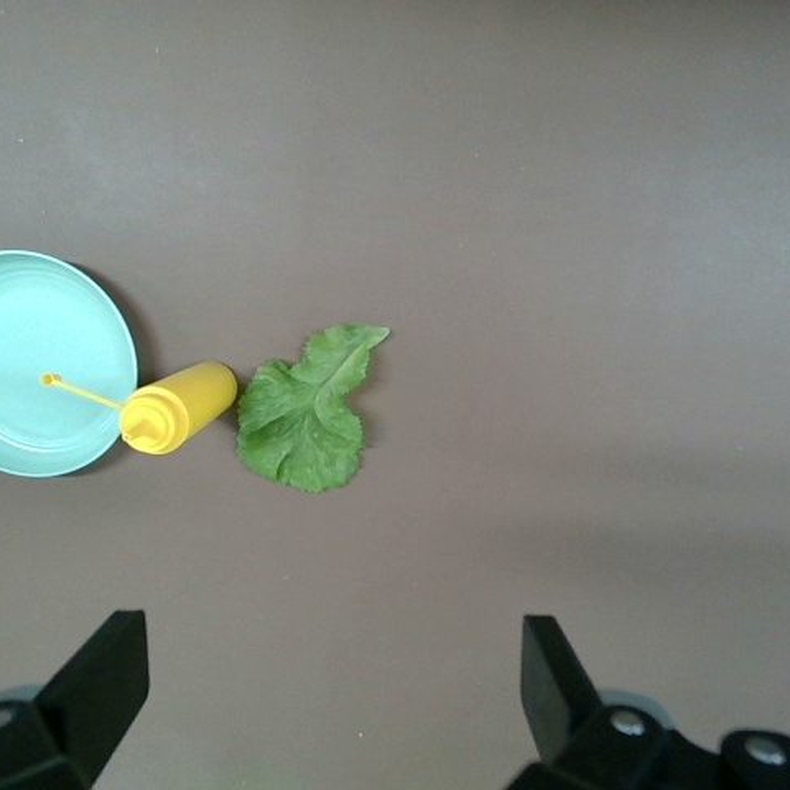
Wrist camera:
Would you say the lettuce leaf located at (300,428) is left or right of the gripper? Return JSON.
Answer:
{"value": "left"}
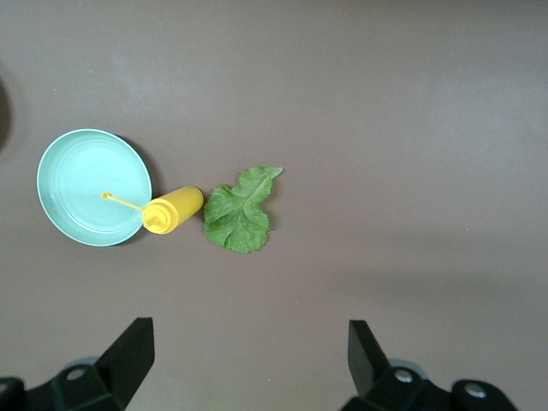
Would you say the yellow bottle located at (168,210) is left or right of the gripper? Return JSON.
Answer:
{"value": "left"}
